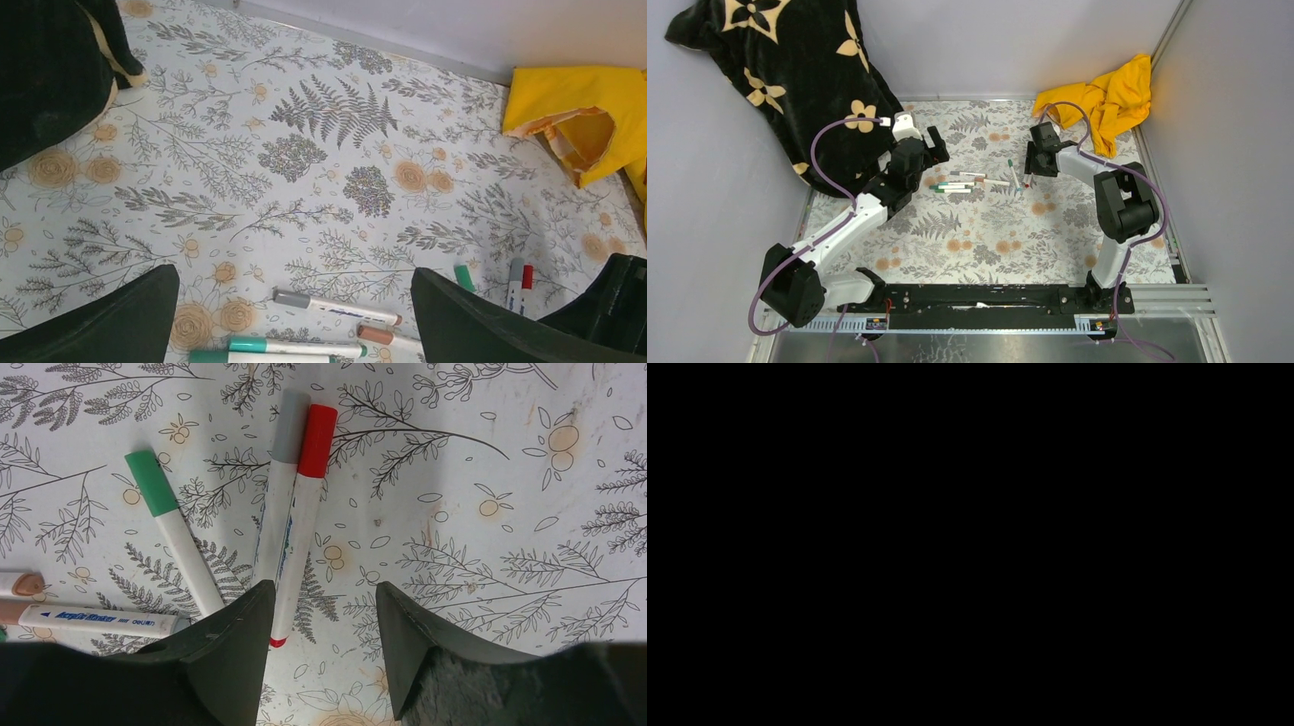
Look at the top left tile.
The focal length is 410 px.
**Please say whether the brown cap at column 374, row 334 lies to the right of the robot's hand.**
yes

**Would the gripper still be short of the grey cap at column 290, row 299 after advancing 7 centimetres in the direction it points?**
yes

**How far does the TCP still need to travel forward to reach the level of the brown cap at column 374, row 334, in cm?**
~8.3 centimetres

